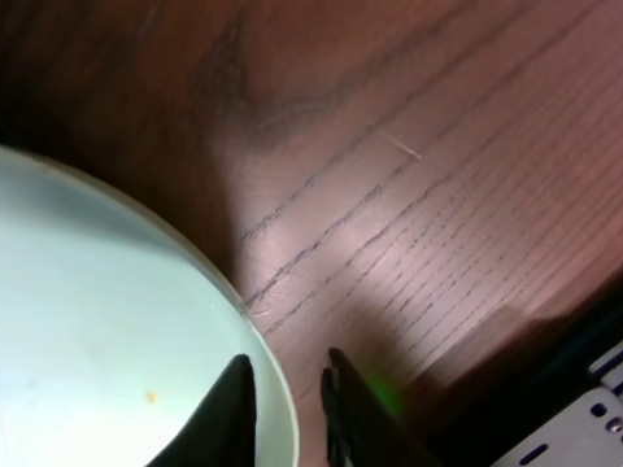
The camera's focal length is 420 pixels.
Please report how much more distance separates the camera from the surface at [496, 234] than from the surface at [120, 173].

Roughly 1.8 inches

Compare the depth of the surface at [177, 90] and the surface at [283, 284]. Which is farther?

The surface at [283, 284]

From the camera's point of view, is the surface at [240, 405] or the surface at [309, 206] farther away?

The surface at [309, 206]

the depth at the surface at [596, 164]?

Roughly 6.7 inches

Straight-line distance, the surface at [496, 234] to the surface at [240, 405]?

Roughly 5.4 inches

